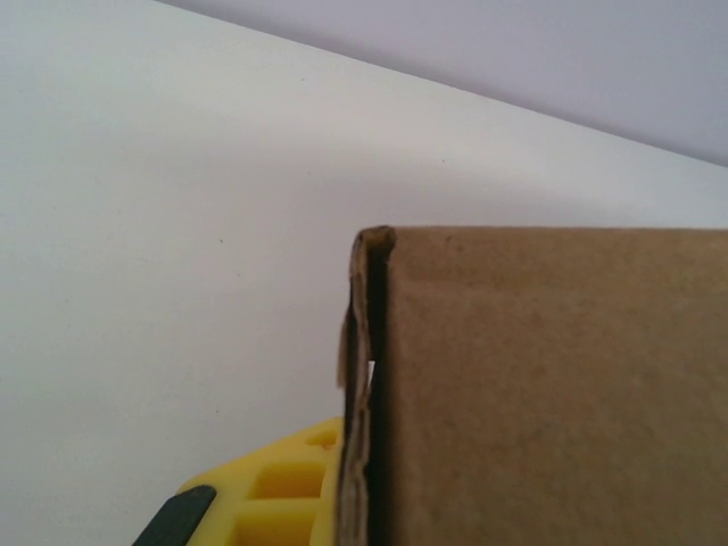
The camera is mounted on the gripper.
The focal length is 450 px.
Operator: What distance separates the point at (519, 146) from the camera (meters)? Digits only.
Robot: 0.40
Operator: What's the distance from my viewpoint to the point at (225, 324) (meters)? Digits only.
Robot: 0.23
Operator: As seen in the photo, which lies farther from the camera: the point at (43, 478) or the point at (189, 289)?
Robot: point at (189, 289)
Operator: which is deeper the point at (473, 160) or the point at (163, 372)
Robot: point at (473, 160)
Operator: What's the as-the-crow-flies distance from the point at (43, 478) to the point at (163, 372) (meters)? Digits only.
Robot: 0.06
Operator: In this image, is the point at (59, 421) over 0.09 meters away from the camera? Reply YES or NO.
Robot: YES
